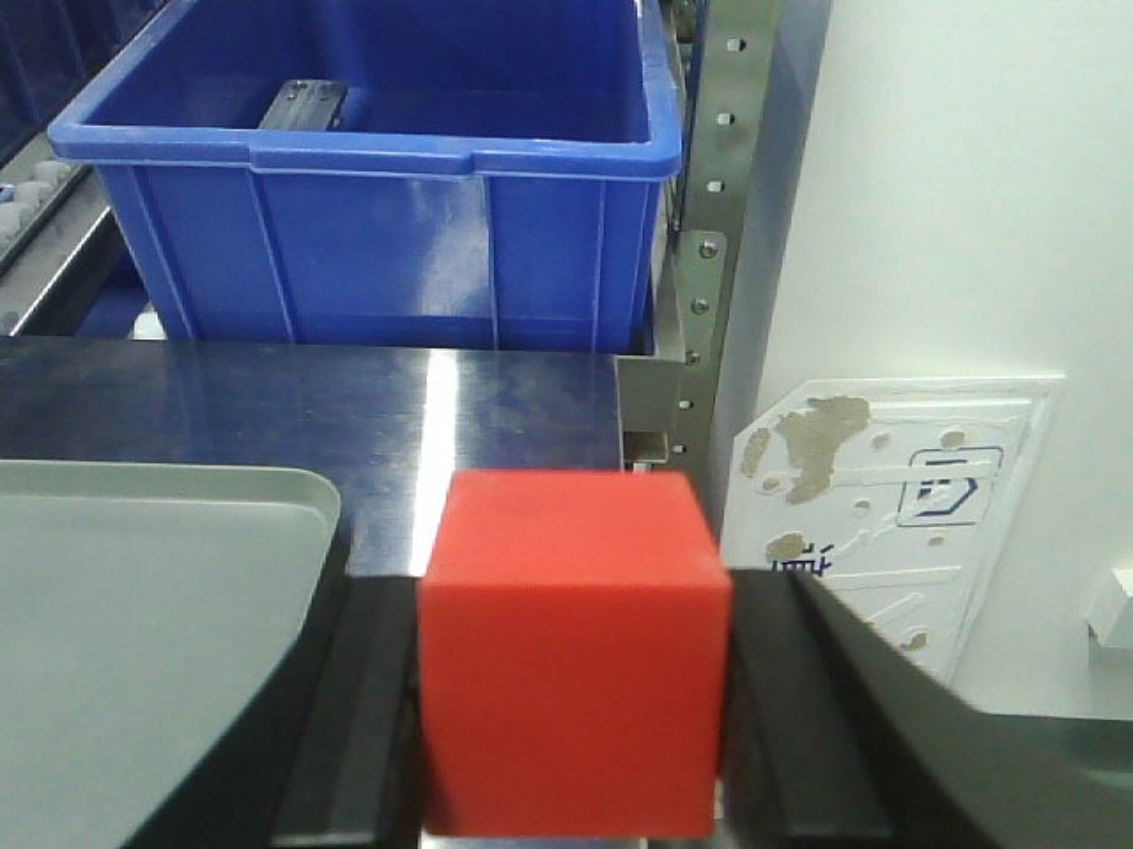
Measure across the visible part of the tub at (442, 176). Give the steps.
True size ≈ 32.2 cm
Endpoints: (100, 176), (673, 176)
Apparent size = 673 − 100 = 573 px
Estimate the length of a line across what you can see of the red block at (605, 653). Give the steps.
True size ≈ 3.0 cm
Endpoints: (420, 653), (726, 653)
Apparent size = 726 − 420 = 306 px
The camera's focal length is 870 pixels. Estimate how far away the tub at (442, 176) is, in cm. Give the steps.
Distance = focal length × true size / apparent size = 870 × 32.2 / 573 = 48.9 cm
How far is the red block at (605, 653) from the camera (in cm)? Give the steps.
Distance = focal length × true size / apparent size = 870 × 3.0 / 306 = 8.5 cm
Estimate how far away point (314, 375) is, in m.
0.528
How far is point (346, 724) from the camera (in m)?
0.077
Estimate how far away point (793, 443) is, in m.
0.850
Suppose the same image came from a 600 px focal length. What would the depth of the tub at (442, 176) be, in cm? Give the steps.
Distance = focal length × true size / apparent size = 600 × 32.2 / 573 = 33.7 cm
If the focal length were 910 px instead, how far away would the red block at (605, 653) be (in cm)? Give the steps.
Distance = focal length × true size / apparent size = 910 × 3.0 / 306 = 8.9 cm
